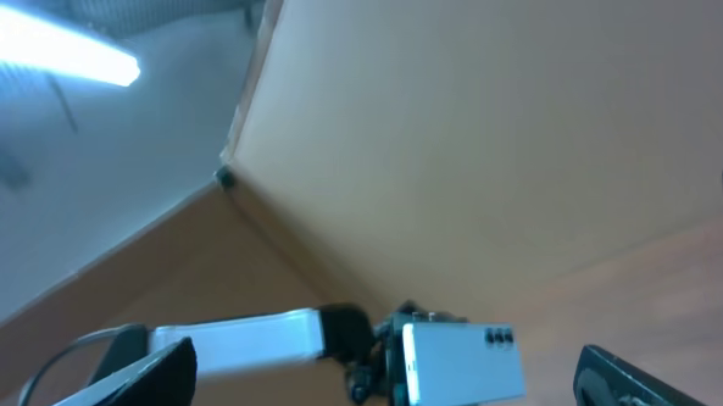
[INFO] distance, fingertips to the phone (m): 0.287
